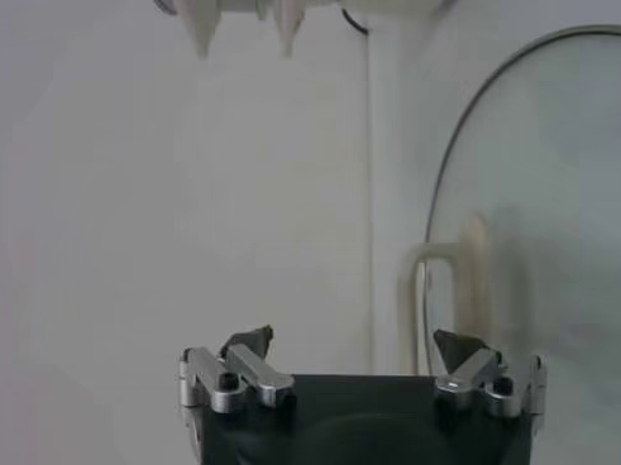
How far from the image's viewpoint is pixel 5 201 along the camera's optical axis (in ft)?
1.915

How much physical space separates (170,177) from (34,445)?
1.298ft

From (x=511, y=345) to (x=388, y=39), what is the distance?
0.385 metres

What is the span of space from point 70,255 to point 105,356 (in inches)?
5.71

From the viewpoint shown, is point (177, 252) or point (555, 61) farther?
point (177, 252)

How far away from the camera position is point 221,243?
59.1 centimetres

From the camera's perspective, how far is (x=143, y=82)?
600 millimetres

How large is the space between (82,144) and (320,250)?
35.9cm

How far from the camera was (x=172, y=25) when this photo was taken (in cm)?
60.5

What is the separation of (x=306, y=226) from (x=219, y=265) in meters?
0.133

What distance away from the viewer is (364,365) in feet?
1.927

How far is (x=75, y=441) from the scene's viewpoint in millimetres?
570

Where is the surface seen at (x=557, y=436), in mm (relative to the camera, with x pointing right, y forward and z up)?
(129, 207, -107)

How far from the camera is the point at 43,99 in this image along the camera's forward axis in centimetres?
59.3

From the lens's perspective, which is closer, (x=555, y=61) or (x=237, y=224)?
(x=555, y=61)

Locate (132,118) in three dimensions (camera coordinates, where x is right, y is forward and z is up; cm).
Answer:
(-24.8, 59.7, 16.0)

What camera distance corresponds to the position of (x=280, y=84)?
60.8 cm

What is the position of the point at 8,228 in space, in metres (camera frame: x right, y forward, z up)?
(-0.405, 0.582, 0.006)

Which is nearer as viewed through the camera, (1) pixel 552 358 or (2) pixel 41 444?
(1) pixel 552 358

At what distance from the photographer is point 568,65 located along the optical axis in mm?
195

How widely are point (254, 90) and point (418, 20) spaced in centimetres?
28.2
